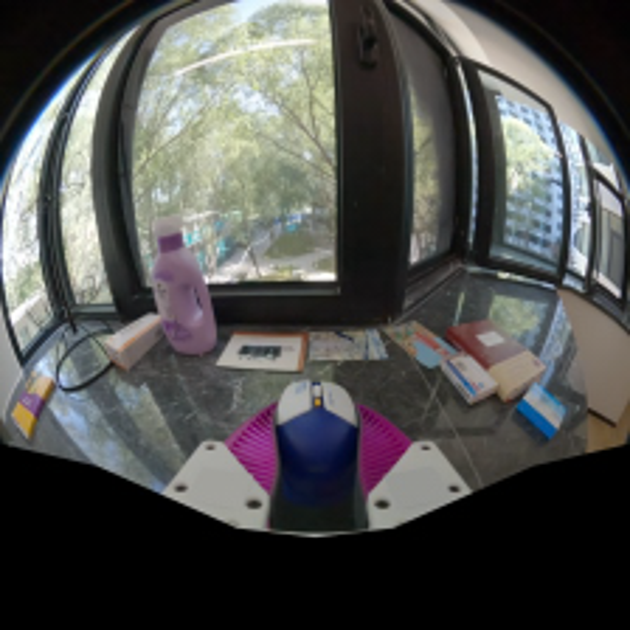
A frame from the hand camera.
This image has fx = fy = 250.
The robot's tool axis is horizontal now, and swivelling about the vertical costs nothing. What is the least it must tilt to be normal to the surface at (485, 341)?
~89°

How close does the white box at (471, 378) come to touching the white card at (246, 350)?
~0.251 metres

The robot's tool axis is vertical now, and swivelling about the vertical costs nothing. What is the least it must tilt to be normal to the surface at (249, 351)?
~1°

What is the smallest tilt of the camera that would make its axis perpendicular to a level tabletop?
~62°

